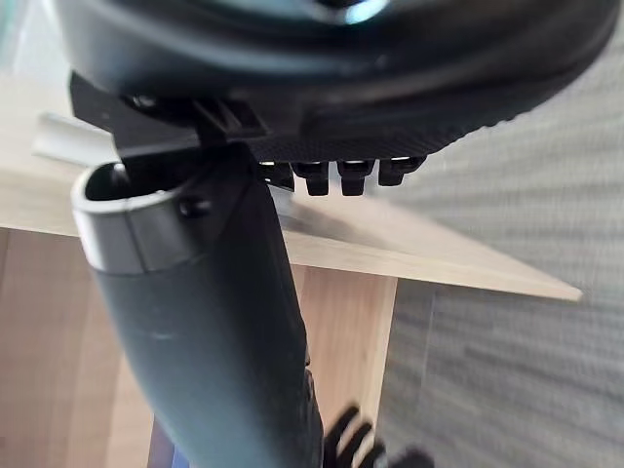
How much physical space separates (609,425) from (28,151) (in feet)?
2.438

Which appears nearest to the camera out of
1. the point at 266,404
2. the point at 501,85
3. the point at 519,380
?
the point at 501,85

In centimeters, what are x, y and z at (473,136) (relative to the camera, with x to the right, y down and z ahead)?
(37.7, -24.3, 71.4)

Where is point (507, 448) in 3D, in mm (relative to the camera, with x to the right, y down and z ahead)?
(362, 405, 556)

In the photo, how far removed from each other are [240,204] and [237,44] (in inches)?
1.01

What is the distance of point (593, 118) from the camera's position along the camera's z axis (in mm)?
538

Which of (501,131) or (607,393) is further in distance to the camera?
(501,131)

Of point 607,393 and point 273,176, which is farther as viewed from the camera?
point 607,393

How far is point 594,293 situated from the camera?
0.500 metres

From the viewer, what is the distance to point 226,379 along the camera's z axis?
6.1 centimetres

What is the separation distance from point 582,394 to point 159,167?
70.3cm

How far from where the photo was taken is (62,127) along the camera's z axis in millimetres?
100

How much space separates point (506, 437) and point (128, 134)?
76.1 centimetres

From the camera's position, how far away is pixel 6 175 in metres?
0.090

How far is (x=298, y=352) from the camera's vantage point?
80mm

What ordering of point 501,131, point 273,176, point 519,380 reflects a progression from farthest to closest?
1. point 501,131
2. point 519,380
3. point 273,176

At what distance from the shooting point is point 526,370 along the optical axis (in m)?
0.555

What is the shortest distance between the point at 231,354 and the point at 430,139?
2.52 inches

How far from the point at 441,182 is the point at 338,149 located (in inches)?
30.04

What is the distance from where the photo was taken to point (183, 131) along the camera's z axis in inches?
1.90

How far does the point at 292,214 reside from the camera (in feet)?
0.418

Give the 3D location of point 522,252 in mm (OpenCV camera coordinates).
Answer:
(412, 30, 595)

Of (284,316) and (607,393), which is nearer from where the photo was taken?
(284,316)
